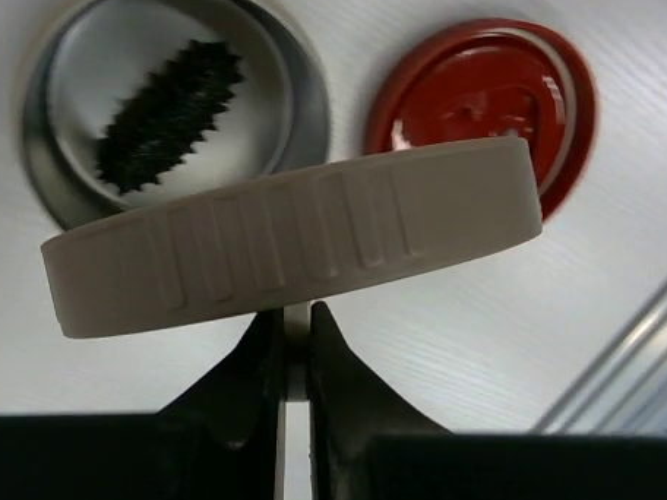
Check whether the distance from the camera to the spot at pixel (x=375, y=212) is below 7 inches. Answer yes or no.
yes
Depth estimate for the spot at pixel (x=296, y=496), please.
around 4.2 inches
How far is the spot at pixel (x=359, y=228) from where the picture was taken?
around 3.4 inches
